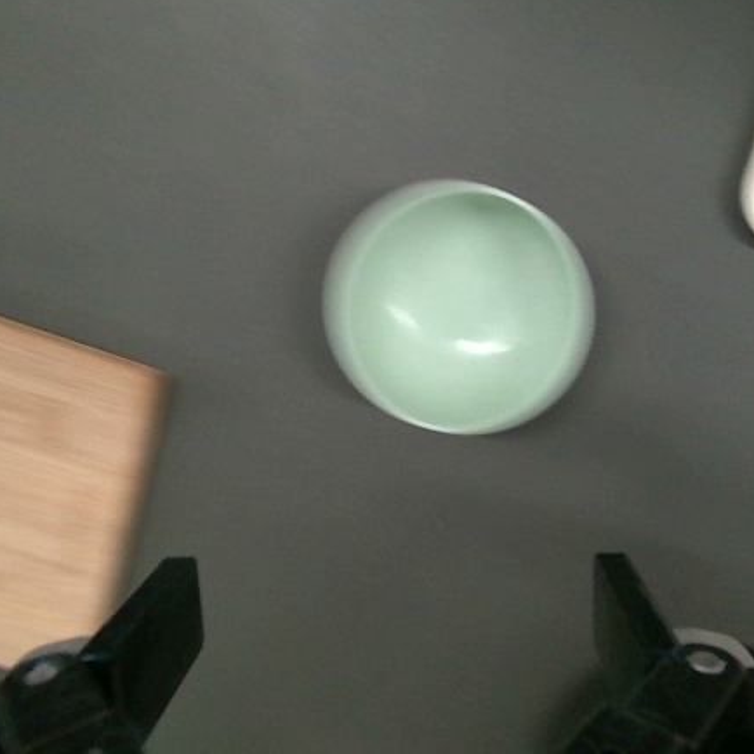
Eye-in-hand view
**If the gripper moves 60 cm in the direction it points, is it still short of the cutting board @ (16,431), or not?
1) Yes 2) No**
2

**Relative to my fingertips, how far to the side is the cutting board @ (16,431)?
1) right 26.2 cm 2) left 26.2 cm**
2

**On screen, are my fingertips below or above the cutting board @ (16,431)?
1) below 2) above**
1

